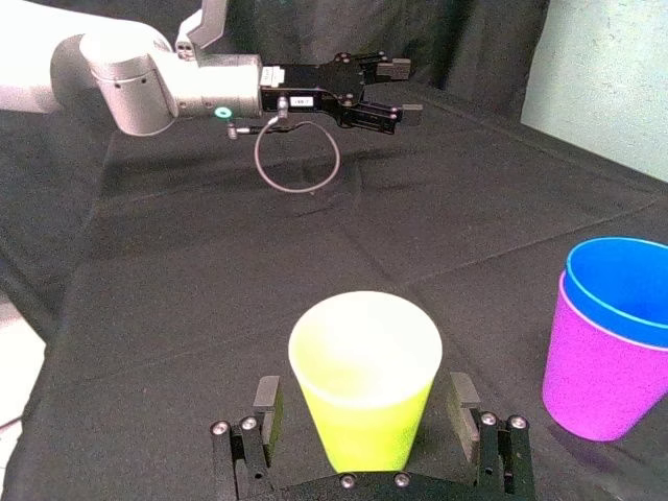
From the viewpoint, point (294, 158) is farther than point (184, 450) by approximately 32.7 cm.
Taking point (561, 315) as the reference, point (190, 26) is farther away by 13.8 cm.
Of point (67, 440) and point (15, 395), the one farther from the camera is point (15, 395).
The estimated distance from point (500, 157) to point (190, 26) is 38.0 cm.
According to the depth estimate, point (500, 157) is 51.8 cm from the camera.
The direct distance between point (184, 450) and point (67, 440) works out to 7.1 cm.
